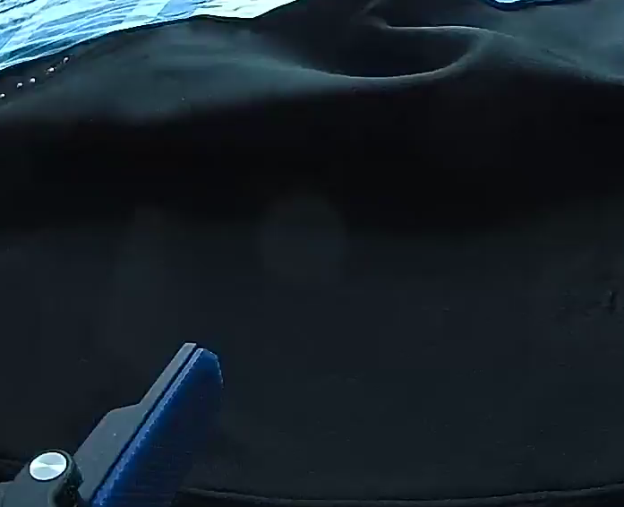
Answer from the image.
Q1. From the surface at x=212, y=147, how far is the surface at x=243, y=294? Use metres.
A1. ~0.081 metres

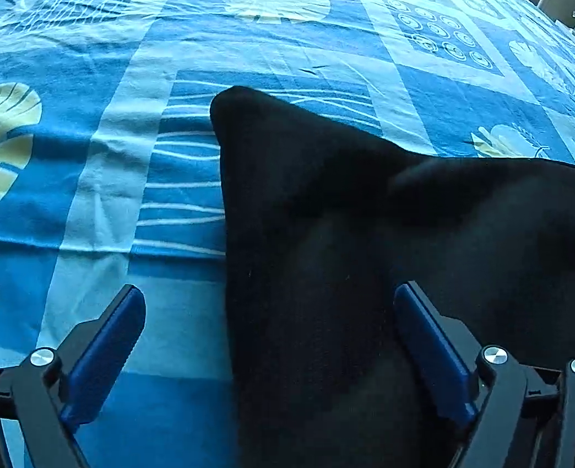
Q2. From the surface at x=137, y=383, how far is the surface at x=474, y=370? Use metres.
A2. ~0.121 metres

